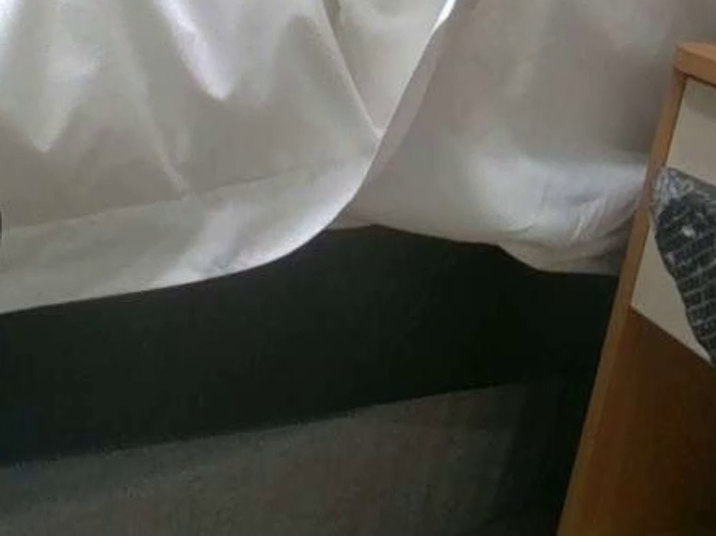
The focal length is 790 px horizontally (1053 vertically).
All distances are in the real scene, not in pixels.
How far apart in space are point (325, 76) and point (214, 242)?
99 millimetres

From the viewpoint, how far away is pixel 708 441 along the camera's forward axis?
3.003 ft

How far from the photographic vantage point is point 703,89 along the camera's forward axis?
0.66m

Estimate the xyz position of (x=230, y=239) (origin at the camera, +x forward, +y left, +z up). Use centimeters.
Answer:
(46.3, 7.7, 1.3)

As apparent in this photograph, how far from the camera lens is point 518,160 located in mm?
654

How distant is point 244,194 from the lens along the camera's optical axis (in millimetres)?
458

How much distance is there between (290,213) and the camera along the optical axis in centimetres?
47.6

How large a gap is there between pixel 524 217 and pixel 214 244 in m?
0.31

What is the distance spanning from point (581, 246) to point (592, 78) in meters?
0.12

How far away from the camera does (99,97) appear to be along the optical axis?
39.4 cm

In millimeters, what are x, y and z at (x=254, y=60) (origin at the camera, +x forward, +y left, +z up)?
(432, 59, 88)

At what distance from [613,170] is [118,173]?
1.518 ft

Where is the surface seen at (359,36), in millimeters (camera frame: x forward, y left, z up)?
(463, 0, 104)

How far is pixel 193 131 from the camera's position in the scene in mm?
428

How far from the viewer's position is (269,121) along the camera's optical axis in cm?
45.0

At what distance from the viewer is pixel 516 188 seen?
0.66 m

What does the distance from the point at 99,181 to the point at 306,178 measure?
0.13m
